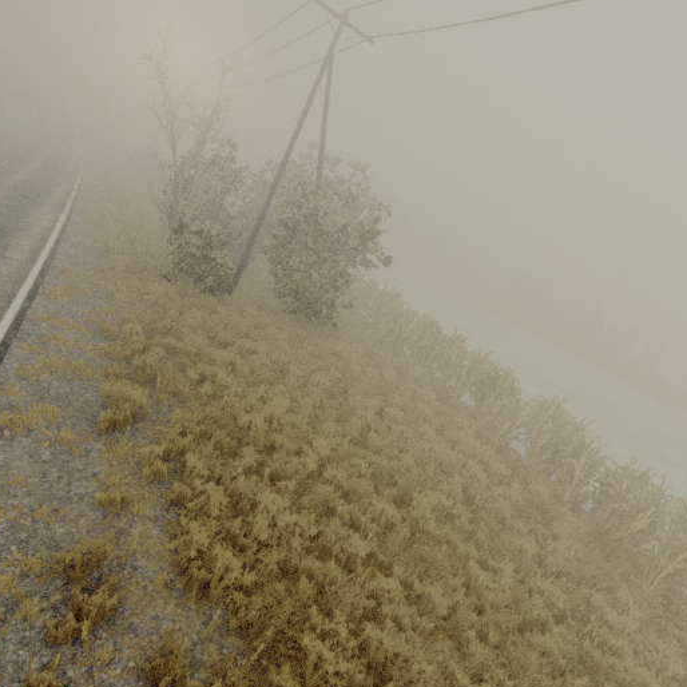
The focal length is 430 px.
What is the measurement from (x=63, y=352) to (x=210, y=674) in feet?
24.3

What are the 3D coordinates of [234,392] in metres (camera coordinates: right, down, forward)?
(-2.64, 1.15, 10.59)

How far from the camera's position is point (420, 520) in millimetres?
8505

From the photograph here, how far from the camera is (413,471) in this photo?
9.45m

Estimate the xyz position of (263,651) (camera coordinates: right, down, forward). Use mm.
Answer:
(-968, 3749, 5585)

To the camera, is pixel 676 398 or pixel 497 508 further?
pixel 676 398

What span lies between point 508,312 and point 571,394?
2502 centimetres

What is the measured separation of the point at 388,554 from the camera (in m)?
7.19

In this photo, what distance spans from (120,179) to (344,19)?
27.9 meters

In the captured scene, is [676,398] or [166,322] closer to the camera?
[166,322]

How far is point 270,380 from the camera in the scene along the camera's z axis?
38.4 feet

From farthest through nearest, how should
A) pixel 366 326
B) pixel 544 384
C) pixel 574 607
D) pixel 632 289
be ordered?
pixel 632 289 → pixel 544 384 → pixel 366 326 → pixel 574 607

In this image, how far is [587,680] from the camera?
674cm

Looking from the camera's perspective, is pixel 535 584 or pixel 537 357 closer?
pixel 535 584

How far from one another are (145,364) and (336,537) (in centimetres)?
608

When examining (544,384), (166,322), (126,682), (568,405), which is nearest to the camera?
(126,682)

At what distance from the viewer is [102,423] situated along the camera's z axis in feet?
24.7

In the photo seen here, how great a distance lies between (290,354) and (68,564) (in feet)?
29.5

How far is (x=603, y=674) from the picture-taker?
6835 millimetres

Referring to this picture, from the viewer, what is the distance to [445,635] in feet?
22.4

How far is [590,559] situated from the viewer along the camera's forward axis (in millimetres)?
9490
